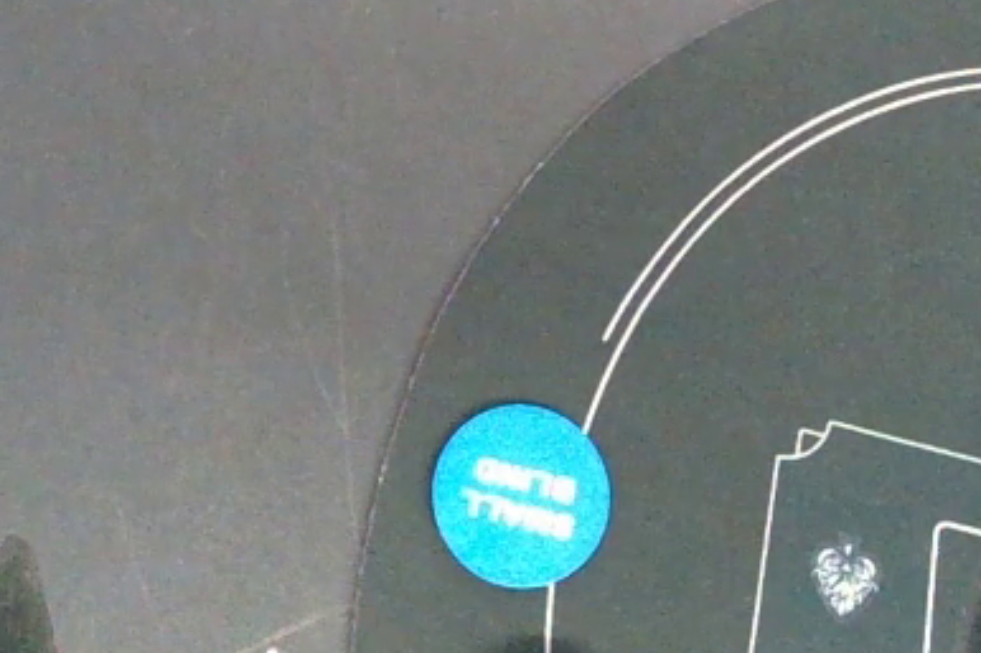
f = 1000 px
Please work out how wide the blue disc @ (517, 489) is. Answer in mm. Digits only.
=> 48
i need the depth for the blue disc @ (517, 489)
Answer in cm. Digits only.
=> 26.9
